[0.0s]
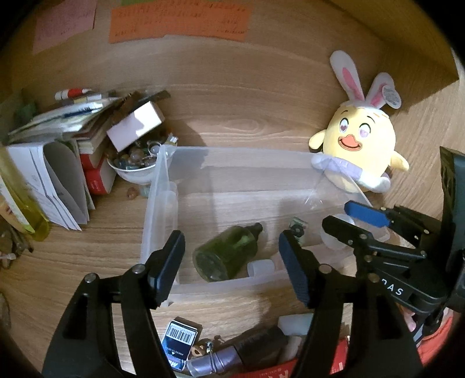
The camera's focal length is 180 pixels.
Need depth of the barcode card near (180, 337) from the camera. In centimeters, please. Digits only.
11.5
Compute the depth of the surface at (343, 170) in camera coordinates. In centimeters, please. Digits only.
23.8
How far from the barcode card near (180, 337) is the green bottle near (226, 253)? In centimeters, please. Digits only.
9.5
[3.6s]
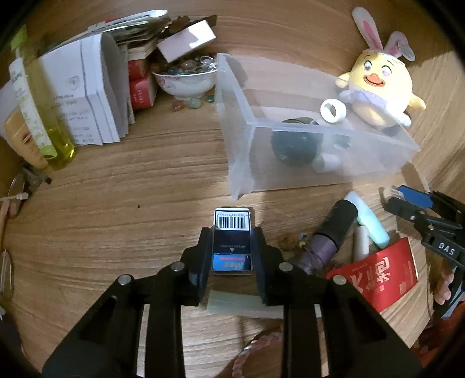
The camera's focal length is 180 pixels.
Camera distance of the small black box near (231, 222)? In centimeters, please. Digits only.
13.1
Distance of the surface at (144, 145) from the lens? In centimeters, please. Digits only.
18.0
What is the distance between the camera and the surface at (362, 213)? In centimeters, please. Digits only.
14.0
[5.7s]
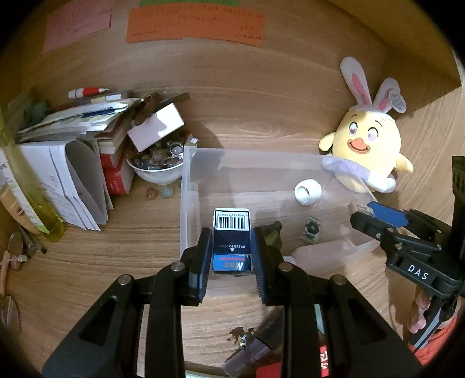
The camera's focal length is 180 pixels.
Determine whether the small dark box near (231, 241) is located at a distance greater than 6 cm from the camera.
yep
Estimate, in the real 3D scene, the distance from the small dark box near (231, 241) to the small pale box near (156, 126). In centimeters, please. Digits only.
17.2
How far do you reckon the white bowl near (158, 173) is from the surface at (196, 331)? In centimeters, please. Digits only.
19.0
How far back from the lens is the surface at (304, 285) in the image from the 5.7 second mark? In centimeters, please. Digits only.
6.0
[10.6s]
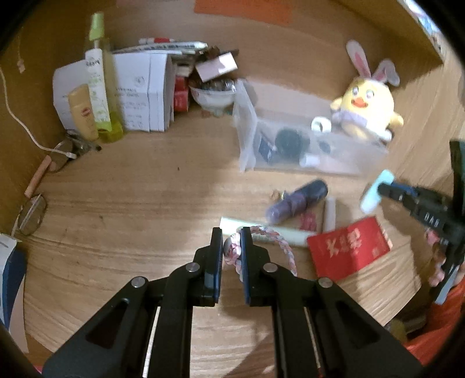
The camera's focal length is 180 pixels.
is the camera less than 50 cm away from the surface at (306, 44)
yep
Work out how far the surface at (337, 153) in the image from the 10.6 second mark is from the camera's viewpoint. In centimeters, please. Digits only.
22.1
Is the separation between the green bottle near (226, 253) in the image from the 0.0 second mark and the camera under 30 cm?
yep
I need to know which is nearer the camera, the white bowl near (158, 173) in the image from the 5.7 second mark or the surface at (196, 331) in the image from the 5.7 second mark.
surface at (196, 331) in the image from the 5.7 second mark
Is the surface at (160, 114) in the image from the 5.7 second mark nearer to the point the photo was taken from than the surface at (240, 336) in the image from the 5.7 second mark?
nope
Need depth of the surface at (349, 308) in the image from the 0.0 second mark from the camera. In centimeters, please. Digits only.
15.0
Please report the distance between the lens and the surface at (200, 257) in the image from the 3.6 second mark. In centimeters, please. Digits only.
8.2
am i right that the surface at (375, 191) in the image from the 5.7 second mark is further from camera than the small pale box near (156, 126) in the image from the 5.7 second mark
yep
